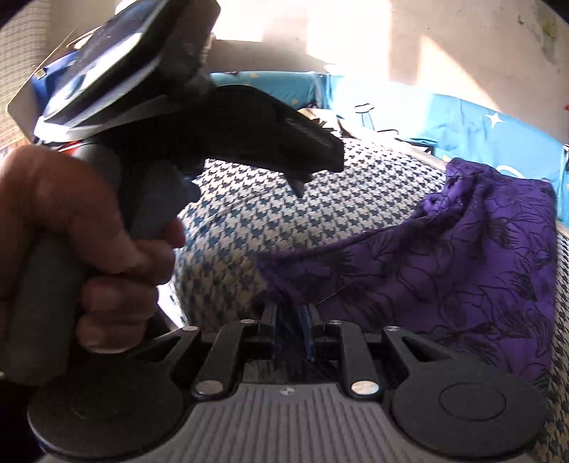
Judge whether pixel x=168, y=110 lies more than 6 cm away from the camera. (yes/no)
Yes.
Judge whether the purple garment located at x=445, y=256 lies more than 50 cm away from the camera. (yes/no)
No.
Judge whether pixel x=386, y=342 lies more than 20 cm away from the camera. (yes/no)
No.
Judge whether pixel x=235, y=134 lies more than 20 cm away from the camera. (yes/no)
No.
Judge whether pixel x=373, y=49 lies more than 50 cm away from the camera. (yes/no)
Yes.
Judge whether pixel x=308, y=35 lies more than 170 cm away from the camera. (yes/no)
No.
